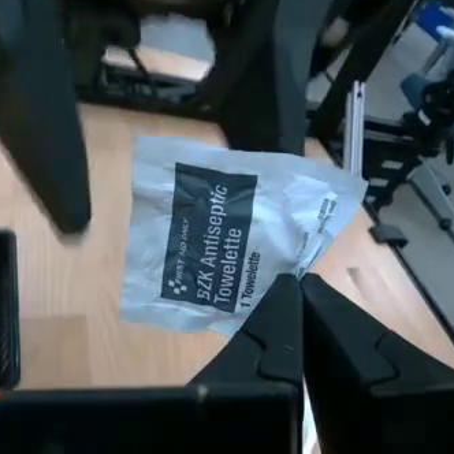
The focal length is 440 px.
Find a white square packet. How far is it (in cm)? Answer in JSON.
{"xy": [242, 214], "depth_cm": 11.0}
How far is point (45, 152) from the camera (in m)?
0.08
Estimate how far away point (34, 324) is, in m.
0.31
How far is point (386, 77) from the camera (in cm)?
344.4
